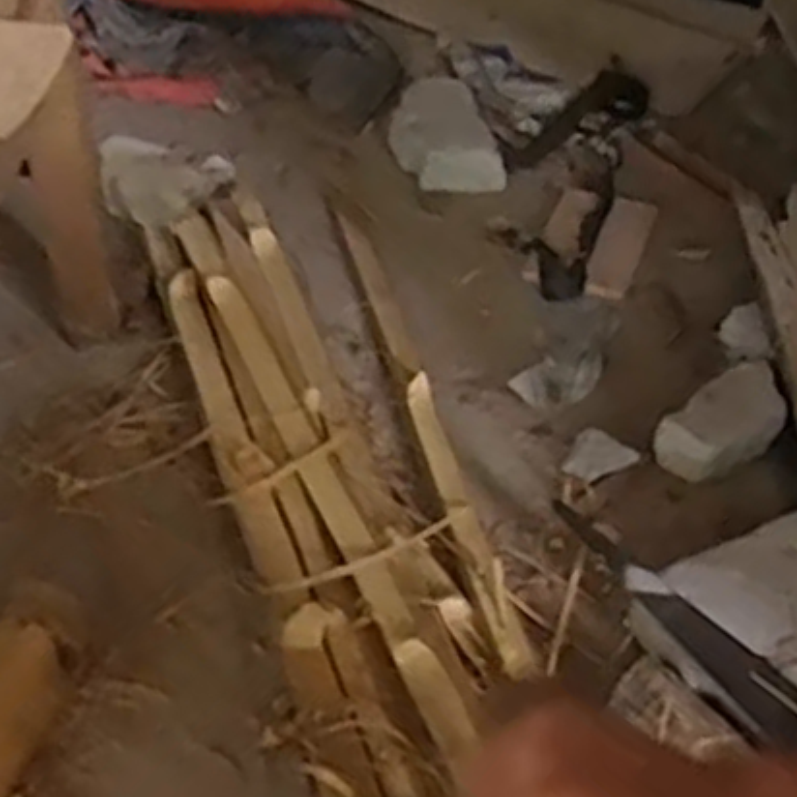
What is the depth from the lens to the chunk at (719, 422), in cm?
124.5
